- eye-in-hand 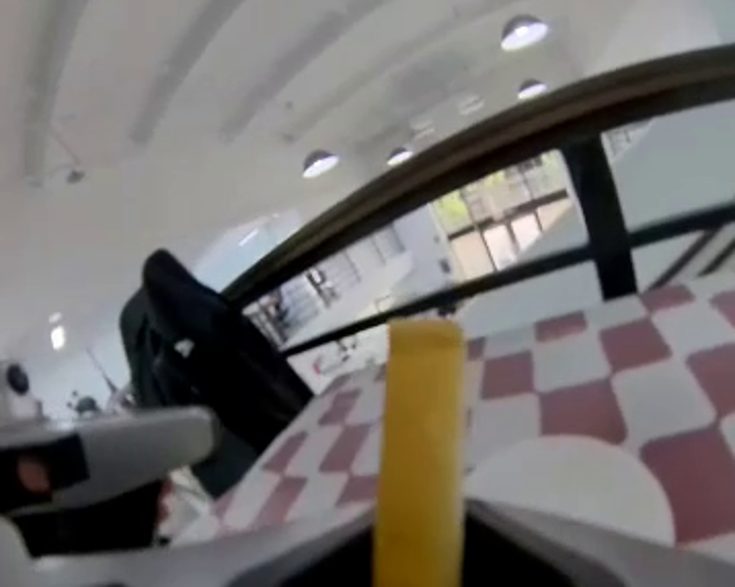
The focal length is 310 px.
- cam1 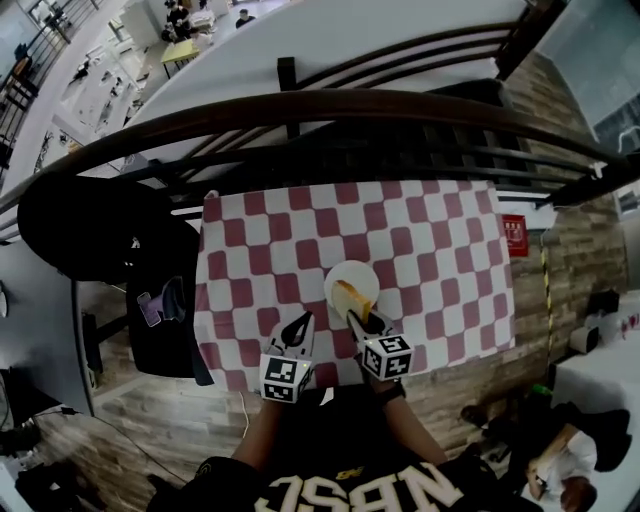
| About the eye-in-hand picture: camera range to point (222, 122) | 4.22 m |
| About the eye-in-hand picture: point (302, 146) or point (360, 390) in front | point (360, 390) |
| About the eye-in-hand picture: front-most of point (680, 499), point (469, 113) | point (680, 499) |
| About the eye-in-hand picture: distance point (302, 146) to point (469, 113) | 3.16 m |
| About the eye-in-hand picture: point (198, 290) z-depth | 0.57 m |
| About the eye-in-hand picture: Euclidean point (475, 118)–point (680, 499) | 6.84 m |
